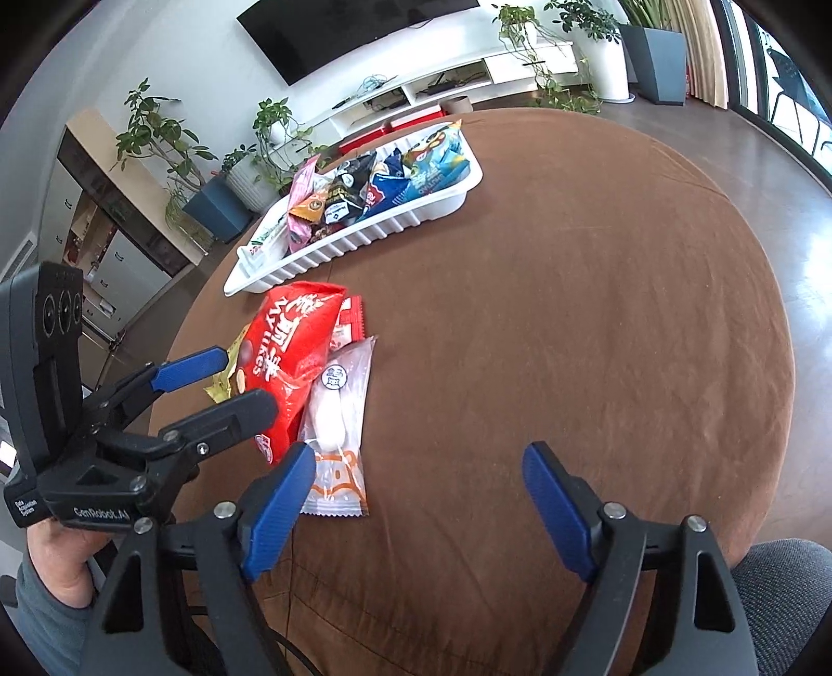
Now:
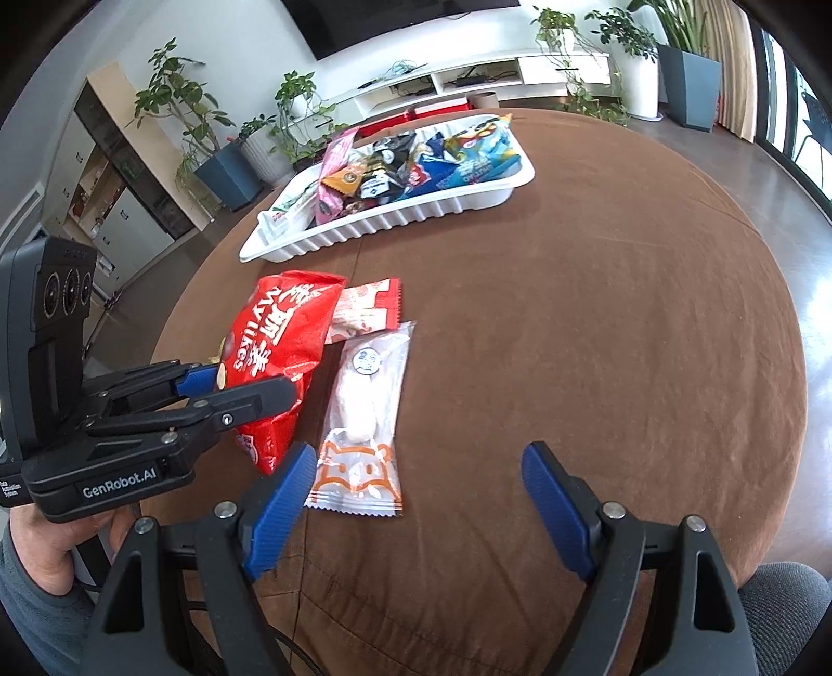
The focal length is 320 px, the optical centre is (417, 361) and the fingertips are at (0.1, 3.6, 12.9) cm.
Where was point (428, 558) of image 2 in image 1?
[396, 553]
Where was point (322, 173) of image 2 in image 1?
[290, 204]
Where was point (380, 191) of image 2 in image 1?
[342, 215]
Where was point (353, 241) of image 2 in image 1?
[324, 265]
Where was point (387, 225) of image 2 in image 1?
[352, 246]
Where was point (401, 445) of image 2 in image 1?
[367, 450]
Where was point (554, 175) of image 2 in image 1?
[508, 173]
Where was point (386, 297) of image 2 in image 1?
[349, 315]
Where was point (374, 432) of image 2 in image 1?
[344, 440]
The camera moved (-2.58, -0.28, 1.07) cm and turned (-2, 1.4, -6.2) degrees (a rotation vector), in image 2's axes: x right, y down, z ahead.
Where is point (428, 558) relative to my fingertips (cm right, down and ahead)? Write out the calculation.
Same point in image 1: (396, 553)
Lens distortion: too large to triangulate
Depth by eye ≈ 11.5 cm
Right of the camera ≈ 0.4 cm
Down from the camera ≈ 8.2 cm
Offset = (right, down, depth) − fingertips = (0.4, 8.2, 11.5) − (0.1, 3.6, 12.9) = (0.3, 4.6, -1.4) cm
Between the fingers? no
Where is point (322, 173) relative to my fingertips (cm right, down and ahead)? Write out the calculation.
Same point in image 1: (290, 204)
Lens distortion: too large to triangulate
Depth by eye ≈ 25.0 cm
Right of the camera ≈ -8.8 cm
Down from the camera ≈ -17.4 cm
Offset = (right, down, depth) − fingertips = (-8.8, -17.4, 25.0) − (0.1, 3.6, 12.9) = (-8.9, -21.0, 12.1) cm
Between the fingers? no
